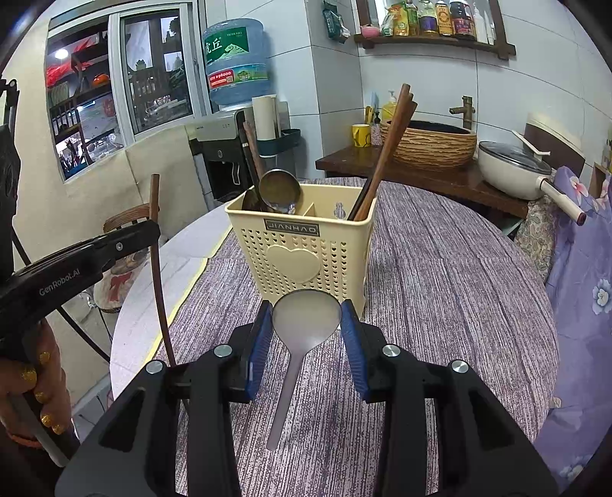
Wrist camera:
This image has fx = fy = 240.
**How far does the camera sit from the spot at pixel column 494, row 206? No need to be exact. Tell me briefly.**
About 532 mm.

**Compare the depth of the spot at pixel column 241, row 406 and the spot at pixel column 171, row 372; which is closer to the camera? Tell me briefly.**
The spot at pixel column 171, row 372, it seems.

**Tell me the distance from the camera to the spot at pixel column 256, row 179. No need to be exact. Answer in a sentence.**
The depth is 262 mm.

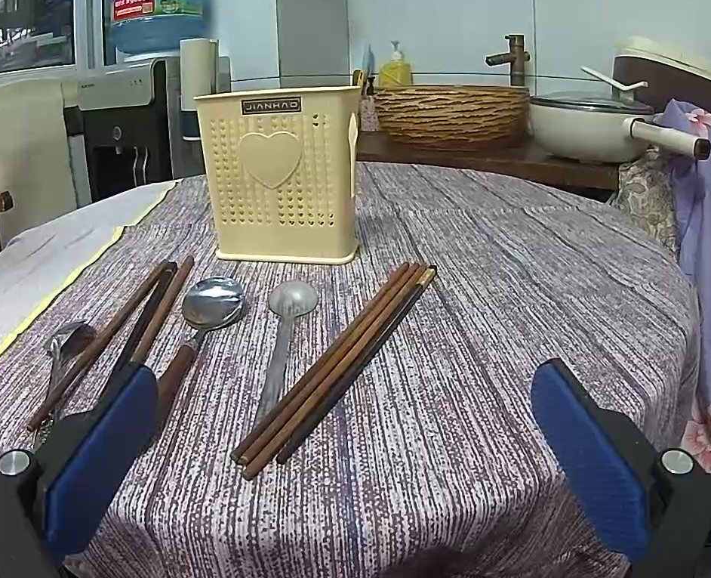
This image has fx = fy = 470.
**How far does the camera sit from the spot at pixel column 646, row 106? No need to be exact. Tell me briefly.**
About 752 mm.

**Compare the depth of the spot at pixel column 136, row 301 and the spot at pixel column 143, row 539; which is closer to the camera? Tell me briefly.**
The spot at pixel column 143, row 539, it seems.

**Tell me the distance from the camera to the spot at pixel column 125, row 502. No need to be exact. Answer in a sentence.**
The depth is 172 mm.

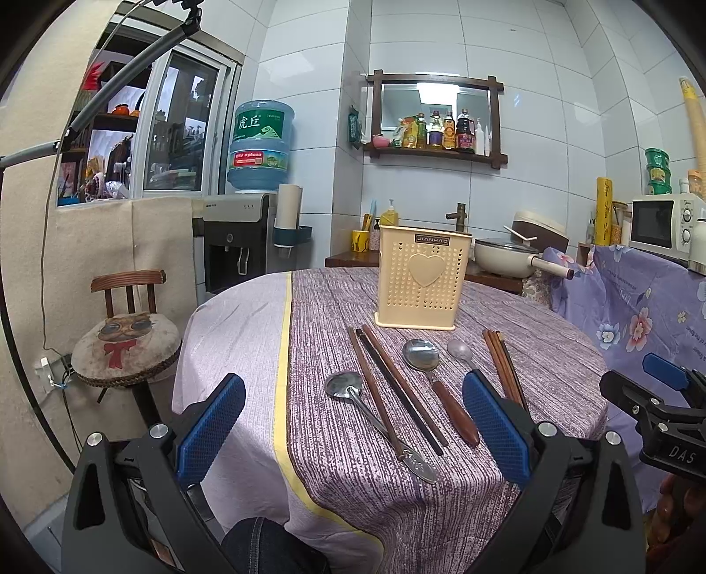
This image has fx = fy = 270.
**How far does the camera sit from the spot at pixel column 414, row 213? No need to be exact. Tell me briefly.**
About 1374 mm.

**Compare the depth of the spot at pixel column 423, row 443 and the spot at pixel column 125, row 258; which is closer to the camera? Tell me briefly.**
The spot at pixel column 423, row 443, it seems.

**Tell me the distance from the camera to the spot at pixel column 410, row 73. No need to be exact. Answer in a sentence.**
The depth is 1146 mm.

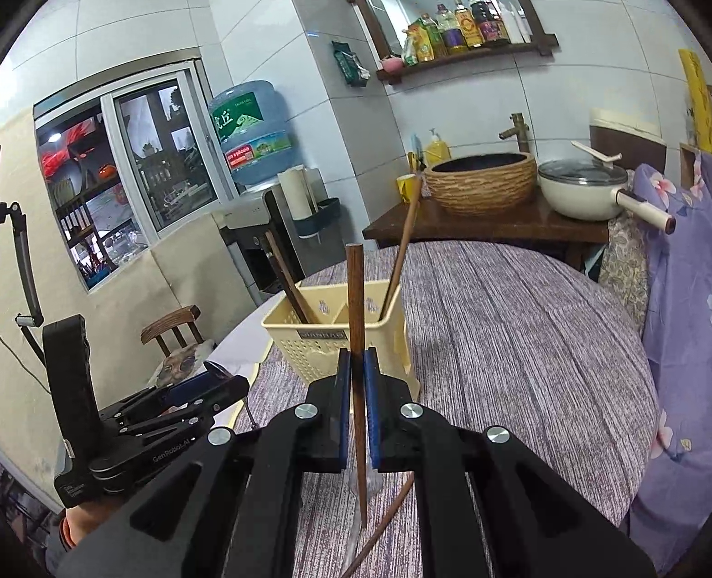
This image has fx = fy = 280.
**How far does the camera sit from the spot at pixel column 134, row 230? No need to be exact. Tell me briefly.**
About 868 mm.

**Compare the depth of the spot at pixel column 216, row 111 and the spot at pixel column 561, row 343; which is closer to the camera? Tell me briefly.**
The spot at pixel column 561, row 343, it seems.

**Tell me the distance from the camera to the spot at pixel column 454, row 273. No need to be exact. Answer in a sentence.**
The depth is 545 mm.

